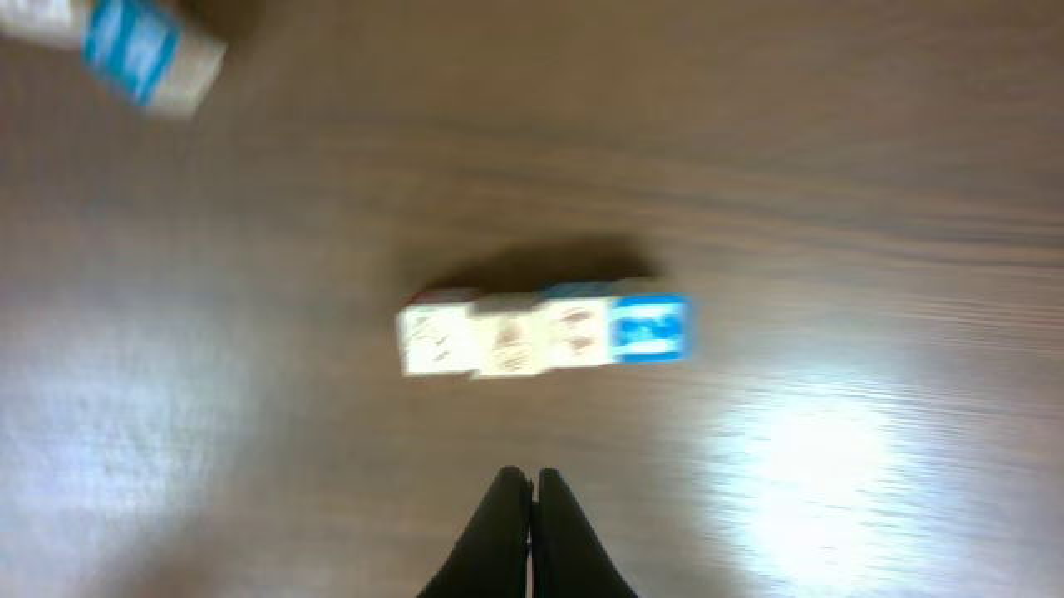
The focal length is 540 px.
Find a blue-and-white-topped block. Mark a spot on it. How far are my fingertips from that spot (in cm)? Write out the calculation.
Where the fingertips would meet: pixel (526, 494), depth ≈ 9.5 cm
Blue-and-white-topped block: pixel (649, 316), depth ≈ 21.7 cm
Ahead = object depth - fingertip depth = 21.7 - 9.5 = 12.2 cm
Right of the fingertips ≈ 4.9 cm
Down from the fingertips ≈ -2.7 cm
Total distance = sqrt(ahead^2 + right^2 + down^2) = sqrt(12.2^2 + 4.9^2 + (-2.7)^2) = 13.4 cm
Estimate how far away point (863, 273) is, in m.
0.237
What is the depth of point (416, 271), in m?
0.246
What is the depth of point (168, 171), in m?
0.237
